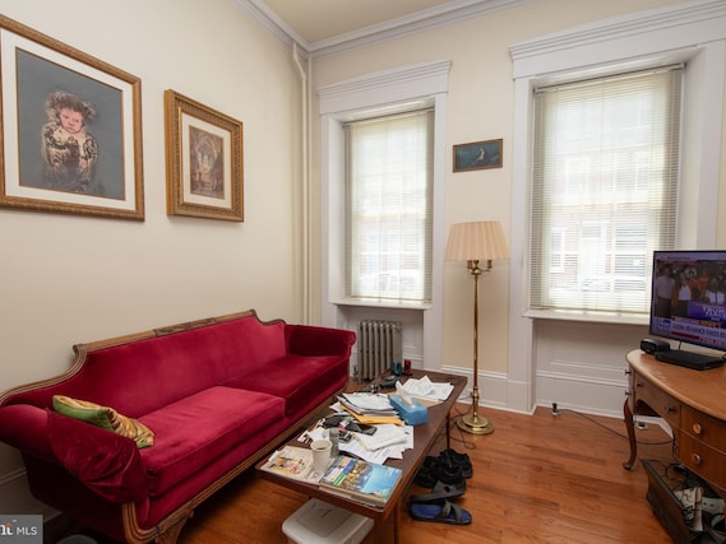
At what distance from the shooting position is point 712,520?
1570 millimetres

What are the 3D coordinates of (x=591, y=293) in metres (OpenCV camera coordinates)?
(1.84, 0.18, 2.92)

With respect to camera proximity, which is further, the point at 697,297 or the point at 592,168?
the point at 592,168

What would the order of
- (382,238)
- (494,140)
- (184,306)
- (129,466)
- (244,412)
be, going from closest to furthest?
(129,466), (244,412), (184,306), (494,140), (382,238)

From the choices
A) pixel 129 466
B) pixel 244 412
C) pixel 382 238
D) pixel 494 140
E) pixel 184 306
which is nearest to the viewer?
pixel 129 466

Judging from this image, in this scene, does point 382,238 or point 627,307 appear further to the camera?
point 382,238

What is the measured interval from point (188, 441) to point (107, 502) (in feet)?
1.08

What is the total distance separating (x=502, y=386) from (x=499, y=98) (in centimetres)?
237

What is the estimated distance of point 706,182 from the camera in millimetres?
2424

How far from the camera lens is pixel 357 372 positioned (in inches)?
147

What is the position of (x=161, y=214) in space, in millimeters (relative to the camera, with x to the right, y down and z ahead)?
(-1309, -373, 2357)

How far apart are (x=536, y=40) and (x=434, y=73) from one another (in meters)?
0.80

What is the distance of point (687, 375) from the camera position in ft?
5.67

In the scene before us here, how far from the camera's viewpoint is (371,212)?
3746mm

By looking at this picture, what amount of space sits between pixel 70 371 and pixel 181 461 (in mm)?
788

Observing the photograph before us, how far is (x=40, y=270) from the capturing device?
1.78 metres

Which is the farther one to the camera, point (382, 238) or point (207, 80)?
point (382, 238)

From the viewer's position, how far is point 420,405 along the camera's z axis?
1.87 meters

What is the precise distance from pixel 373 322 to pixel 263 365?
4.02 ft

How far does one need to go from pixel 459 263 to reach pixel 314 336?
4.60 ft

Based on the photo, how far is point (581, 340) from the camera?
296 cm

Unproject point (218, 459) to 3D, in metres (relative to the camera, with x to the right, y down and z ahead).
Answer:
(-0.69, 0.90, 1.75)

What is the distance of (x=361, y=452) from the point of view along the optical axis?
60.7 inches
